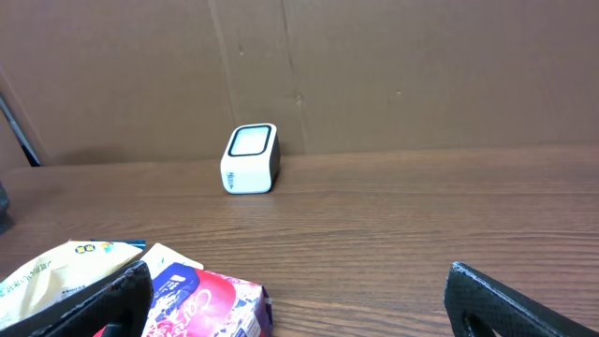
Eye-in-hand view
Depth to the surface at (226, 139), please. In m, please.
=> 0.695 m
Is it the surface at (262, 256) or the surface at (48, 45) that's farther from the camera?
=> the surface at (48, 45)
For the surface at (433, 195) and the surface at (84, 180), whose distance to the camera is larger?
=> the surface at (84, 180)
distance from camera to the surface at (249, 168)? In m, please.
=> 0.513 m
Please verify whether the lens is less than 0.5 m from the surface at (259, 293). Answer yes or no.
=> yes
